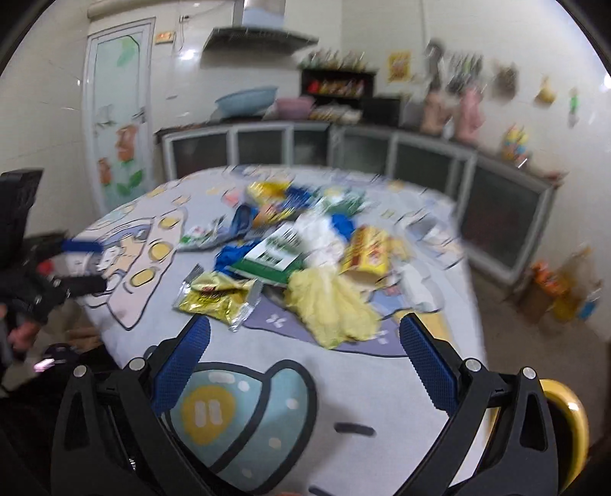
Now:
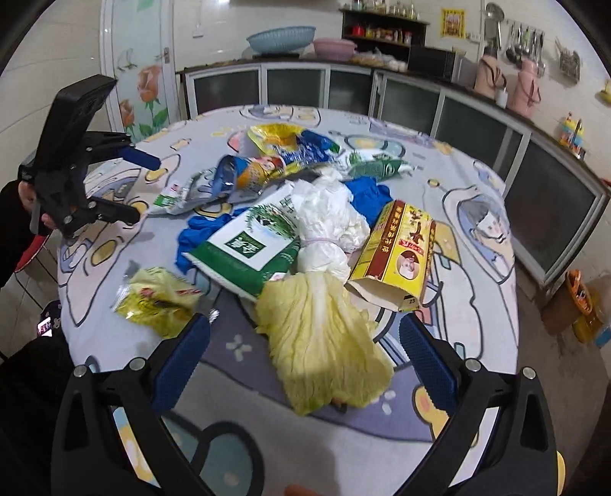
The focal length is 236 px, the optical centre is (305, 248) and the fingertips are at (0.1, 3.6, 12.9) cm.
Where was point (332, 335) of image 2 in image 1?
[338, 301]
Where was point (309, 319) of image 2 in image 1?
[321, 292]
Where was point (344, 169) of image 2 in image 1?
[322, 211]
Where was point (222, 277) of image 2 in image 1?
[259, 277]
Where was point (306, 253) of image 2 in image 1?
[311, 257]
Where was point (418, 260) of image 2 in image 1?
[381, 255]
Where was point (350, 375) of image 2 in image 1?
[354, 322]
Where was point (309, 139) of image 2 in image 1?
[294, 191]
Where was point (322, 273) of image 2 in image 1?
[323, 267]
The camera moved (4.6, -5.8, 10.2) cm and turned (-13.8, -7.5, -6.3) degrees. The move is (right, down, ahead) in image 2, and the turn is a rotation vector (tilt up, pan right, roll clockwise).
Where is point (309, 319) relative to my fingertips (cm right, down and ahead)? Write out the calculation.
Match in image 1: (321, 292)
Lens distortion: small
Without the rotation = (321, 292) rotated by (13.8, 7.5, 6.3) degrees = (350, 238)
Parallax in y = 238 - 319 = -81 px
Pixels from centre = 238 - 248 = -10 px
Depth = (focal length · move down - pixels from centre · move ahead) / parallax = (236 · (-5.8) - (-10) · 10.2) / (-81) = (-1368.8 - (-102)) / (-81) = -1266.8 / (-81) = 15.6 cm
Right of the camera ≈ 0.2 cm
Down from the camera ≈ 4.9 cm
Offset = (right, down, depth) - fingertips = (0.2, 4.9, 15.6) - (0.1, 3.6, 12.9) = (0.1, 1.3, 2.7) cm
Would the fingertips close on that exact spot? no
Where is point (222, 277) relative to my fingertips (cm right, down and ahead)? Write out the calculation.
Match in image 1: (259, 277)
Lens distortion: small
Without the rotation = (259, 277) rotated by (13.8, 7.5, 6.3) degrees = (291, 216)
Parallax in x = 291 - 222 = 69 px
Pixels from centre = 291 - 305 = -14 px
Depth = (focal length · move right - pixels from centre · move ahead) / parallax = (236 · 4.6 - (-14) · 10.2) / 69 = (1085.6 - (-142.8)) / 69 = 1228.4 / 69 = 17.8 cm
Right of the camera ≈ -6.7 cm
Down from the camera ≈ 2.4 cm
Offset = (right, down, depth) - fingertips = (-6.7, 2.4, 17.8) - (0.1, 3.6, 12.9) = (-6.8, -1.2, 4.9) cm
Would the fingertips close on that exact spot? no
